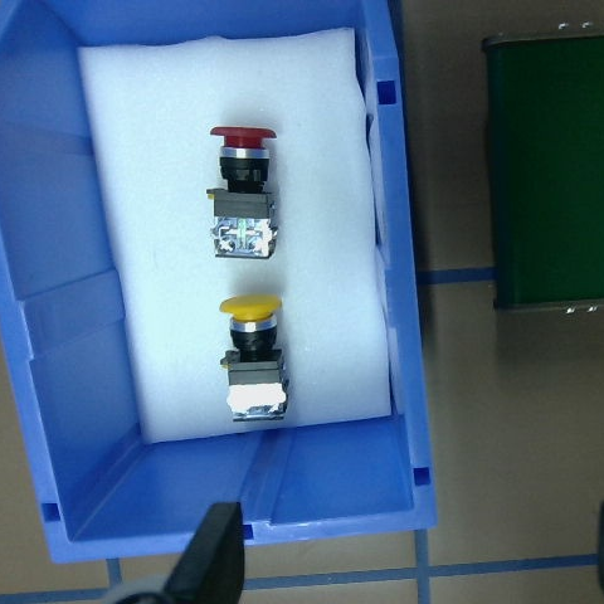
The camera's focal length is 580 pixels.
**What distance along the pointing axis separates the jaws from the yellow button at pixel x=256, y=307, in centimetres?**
20.4

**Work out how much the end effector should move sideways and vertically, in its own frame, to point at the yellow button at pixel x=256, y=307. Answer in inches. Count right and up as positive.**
[-3.6, 1.3]

